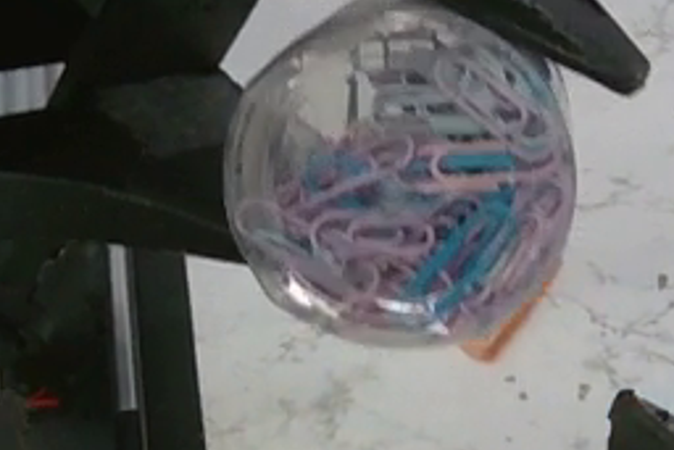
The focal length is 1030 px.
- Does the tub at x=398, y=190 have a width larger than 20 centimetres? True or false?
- False
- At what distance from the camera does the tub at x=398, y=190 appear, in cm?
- Close to 17.3 centimetres.
